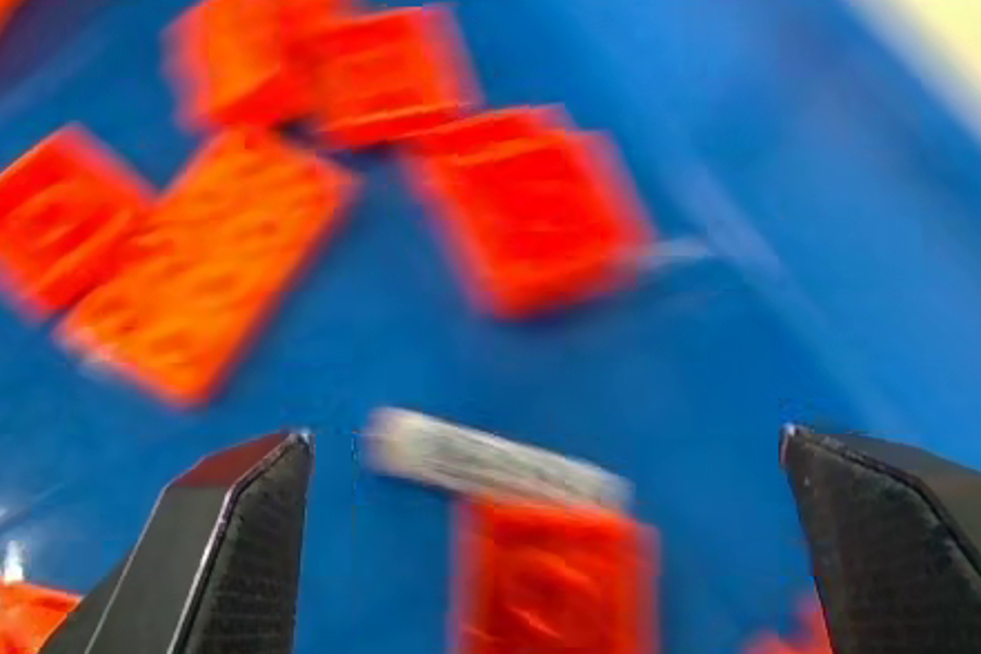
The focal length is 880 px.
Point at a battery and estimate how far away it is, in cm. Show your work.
Pixel: (494, 461)
Edges: (363, 432), (627, 504)
Span in pixels = sqrt((627 - 363)^2 + (504 - 432)^2) = 274 px
True span: about 5.3 cm
Distance from the camera = focal length * true span / span in pixels = 880 * 5.3 / 274 = 17.0 cm
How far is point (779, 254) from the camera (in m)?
0.19
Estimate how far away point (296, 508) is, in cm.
9.3
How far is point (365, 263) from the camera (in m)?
0.19
